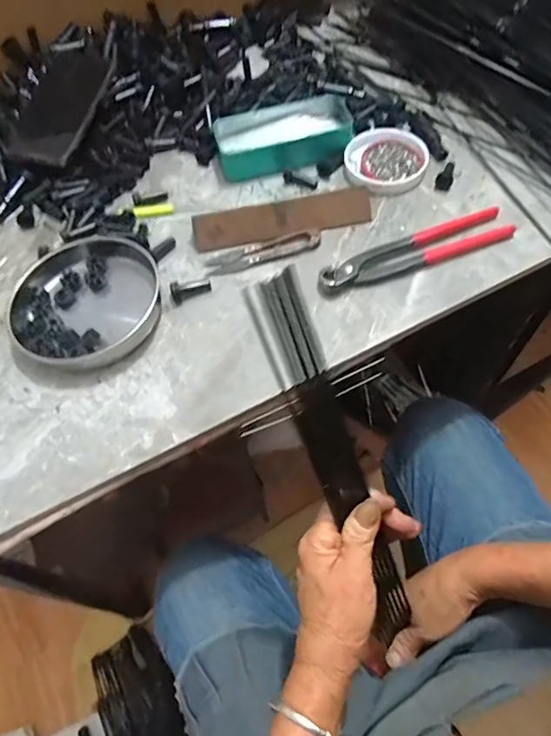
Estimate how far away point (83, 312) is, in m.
0.452
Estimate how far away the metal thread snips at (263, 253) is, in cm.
48.4
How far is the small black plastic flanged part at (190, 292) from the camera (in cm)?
46.4
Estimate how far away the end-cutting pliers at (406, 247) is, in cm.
46.5
